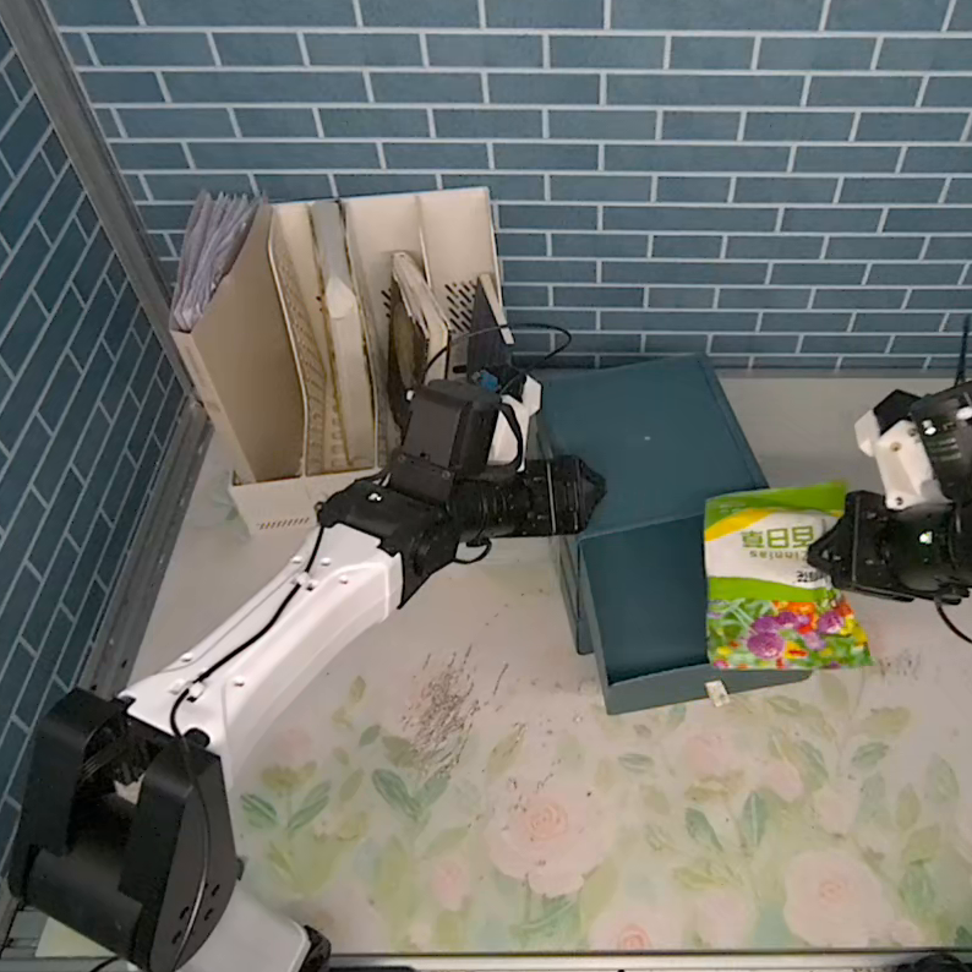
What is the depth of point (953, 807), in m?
0.873
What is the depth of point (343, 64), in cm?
93.8
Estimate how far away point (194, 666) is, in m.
0.483
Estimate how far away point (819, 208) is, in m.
1.078
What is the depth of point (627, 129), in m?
1.000
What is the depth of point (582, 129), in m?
1.002
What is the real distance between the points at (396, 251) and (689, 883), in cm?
75.1
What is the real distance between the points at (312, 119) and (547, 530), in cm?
56.3
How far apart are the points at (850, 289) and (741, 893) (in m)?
0.728
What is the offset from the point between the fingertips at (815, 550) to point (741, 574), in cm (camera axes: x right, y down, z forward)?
-5.9, 2.0, 0.3
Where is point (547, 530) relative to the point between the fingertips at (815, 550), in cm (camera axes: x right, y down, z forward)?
-21.3, -1.3, 3.3
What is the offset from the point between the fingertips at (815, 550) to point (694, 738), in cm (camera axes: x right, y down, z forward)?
-7.3, 21.3, 20.3
